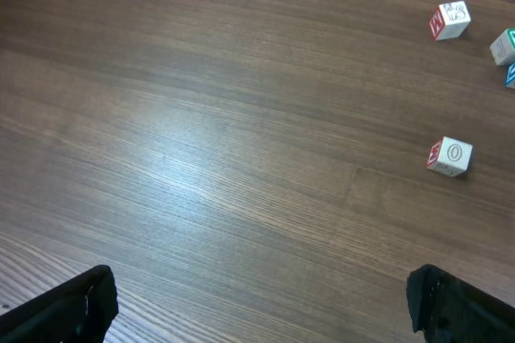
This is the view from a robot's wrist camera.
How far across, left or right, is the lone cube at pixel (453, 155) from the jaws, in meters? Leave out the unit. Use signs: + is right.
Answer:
0.200
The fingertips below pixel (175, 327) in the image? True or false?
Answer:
false
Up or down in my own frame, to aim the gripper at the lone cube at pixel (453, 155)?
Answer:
down
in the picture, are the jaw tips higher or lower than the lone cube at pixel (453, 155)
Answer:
lower
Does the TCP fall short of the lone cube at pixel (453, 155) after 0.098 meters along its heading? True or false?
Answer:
true
